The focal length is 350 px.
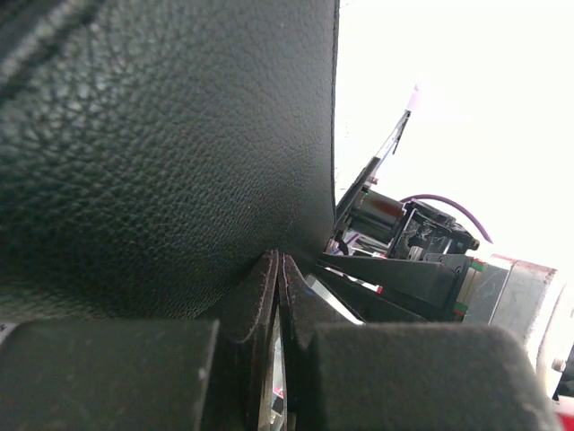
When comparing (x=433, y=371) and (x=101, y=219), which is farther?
(x=101, y=219)

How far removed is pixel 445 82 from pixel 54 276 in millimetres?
675

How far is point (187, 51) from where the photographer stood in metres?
0.07

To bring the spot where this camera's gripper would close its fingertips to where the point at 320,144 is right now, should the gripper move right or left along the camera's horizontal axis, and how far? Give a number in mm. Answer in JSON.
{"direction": "right", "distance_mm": 21}

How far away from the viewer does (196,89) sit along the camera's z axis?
0.07 metres

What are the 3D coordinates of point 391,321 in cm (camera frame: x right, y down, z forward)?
(6.4, 5.8, 20.0)

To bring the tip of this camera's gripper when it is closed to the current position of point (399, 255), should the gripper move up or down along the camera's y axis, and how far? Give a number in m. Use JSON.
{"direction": "down", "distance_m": 0.028}

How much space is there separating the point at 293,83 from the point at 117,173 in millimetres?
70

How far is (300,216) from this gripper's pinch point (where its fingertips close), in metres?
0.04

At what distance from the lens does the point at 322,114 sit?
0.496 feet

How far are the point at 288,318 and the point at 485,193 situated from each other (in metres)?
0.72

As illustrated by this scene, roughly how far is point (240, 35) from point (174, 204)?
42 mm

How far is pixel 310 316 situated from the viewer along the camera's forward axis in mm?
82

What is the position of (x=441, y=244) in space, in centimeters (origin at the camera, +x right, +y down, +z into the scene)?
(18.9, 3.0, 41.0)

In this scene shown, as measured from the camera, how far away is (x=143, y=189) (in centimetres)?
7.3

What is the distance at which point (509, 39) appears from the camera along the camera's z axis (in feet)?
1.71

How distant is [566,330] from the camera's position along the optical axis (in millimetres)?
120

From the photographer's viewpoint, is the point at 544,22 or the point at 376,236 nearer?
the point at 376,236

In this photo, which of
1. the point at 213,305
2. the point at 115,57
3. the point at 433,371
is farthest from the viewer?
the point at 213,305

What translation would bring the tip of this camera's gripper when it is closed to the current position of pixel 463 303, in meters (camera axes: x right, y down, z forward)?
(0.094, 0.025, 0.027)

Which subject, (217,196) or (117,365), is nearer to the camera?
(117,365)

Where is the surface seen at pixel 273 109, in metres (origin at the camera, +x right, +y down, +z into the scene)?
(-0.002, -0.034, 0.110)

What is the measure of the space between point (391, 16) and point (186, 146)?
234mm

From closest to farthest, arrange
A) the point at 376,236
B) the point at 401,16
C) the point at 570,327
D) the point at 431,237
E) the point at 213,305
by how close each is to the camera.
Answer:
the point at 213,305 < the point at 570,327 < the point at 401,16 < the point at 431,237 < the point at 376,236

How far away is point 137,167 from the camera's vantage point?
69 mm

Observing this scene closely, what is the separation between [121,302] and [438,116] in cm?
68.1

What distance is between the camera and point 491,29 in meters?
0.53
